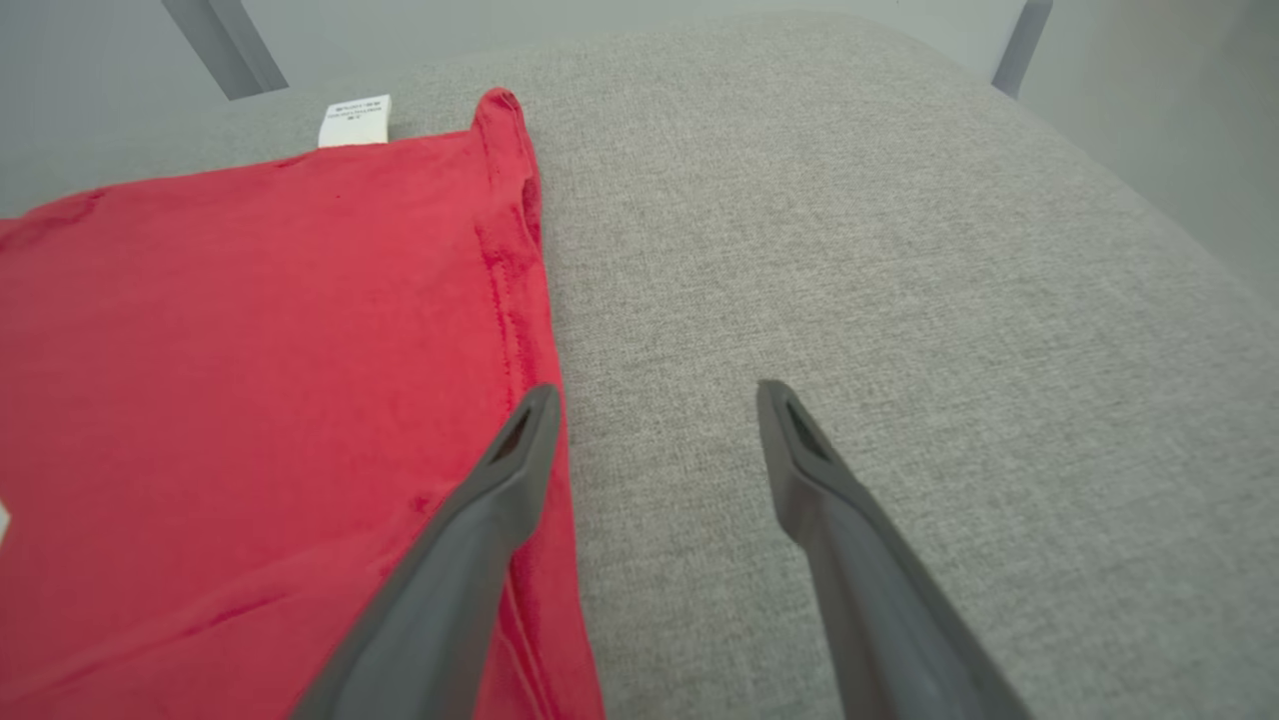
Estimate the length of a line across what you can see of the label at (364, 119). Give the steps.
Actual size: about 2.8 cm
Edge pixels: (322, 123), (389, 118)
Size in the image = sqrt((389 - 322)^2 + (123 - 118)^2) = 67 px
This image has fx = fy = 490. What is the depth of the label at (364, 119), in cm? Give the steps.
Distance from the camera = focal length * actual size / size in the image = 490 * 2.8 / 67 = 20.5 cm
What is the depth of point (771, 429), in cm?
9.5
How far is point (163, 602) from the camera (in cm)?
10.3
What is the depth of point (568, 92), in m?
0.234
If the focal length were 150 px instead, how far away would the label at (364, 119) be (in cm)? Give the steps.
Distance from the camera = focal length * actual size / size in the image = 150 * 2.8 / 67 = 6.3 cm
